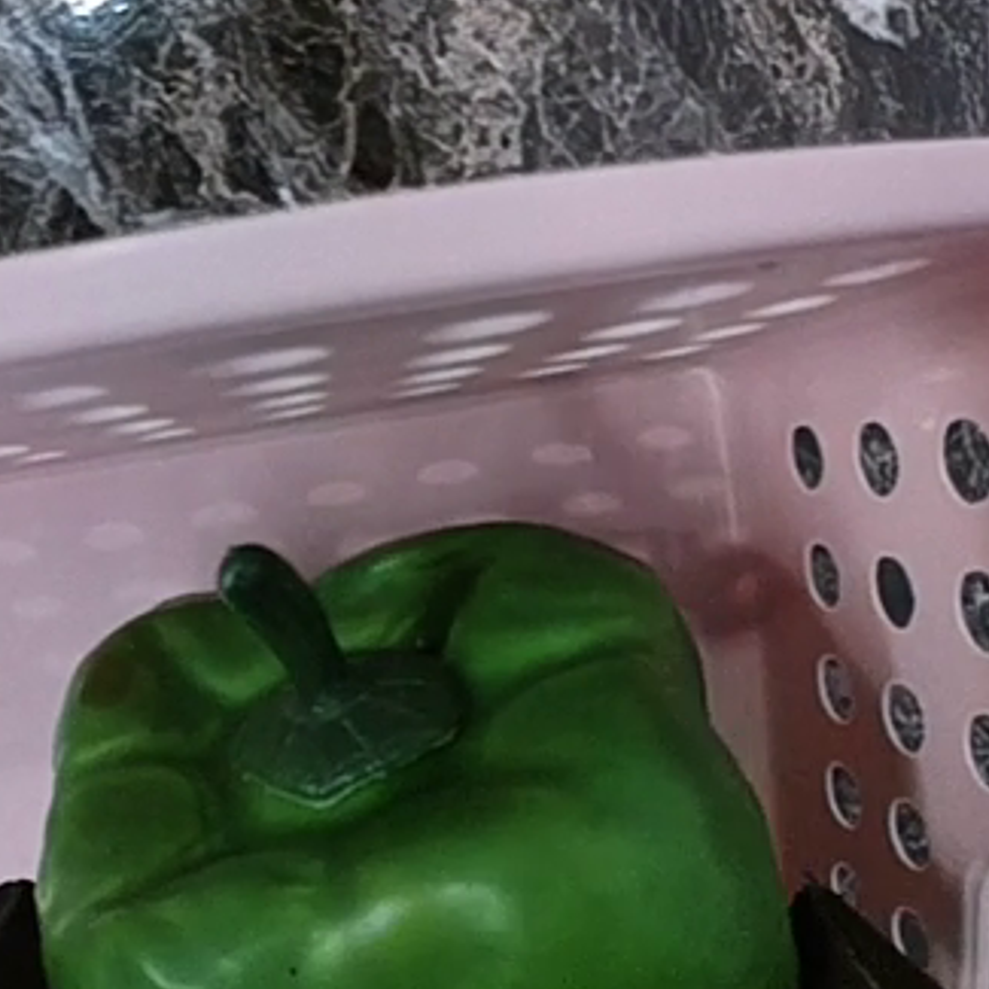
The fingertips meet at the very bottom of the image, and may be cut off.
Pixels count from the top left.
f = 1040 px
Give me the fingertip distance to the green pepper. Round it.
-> 3 cm
